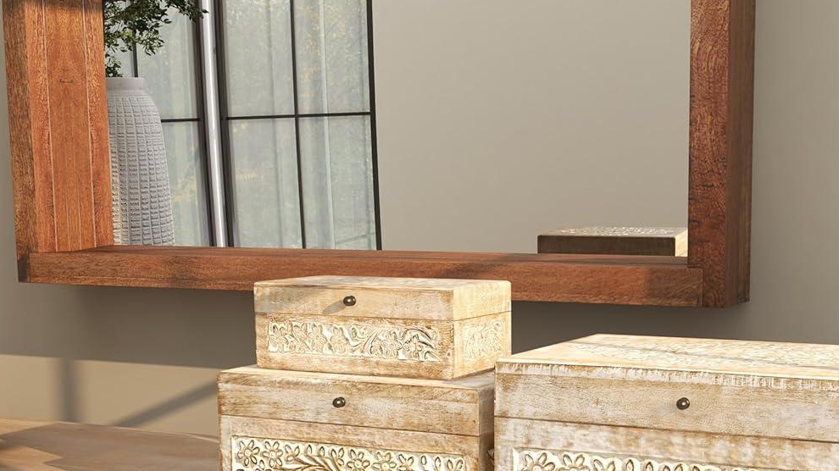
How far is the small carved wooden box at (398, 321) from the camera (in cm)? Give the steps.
Edges: (254, 323), (511, 329)
True size ~ 19.4 cm
Size in the image = sqrt((511 - 254)**2 + (329 - 323)**2) = 257 px
Focal length ~ 1180 px
Depth = focal length * true size / size in the image = 1180 * 19.4 / 257 = 89.1 cm
